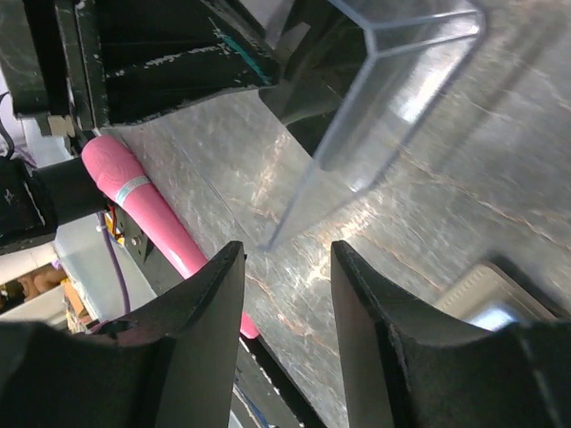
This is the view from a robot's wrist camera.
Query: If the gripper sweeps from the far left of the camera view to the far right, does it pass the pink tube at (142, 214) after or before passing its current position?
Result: before
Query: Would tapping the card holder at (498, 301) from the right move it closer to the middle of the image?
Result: yes
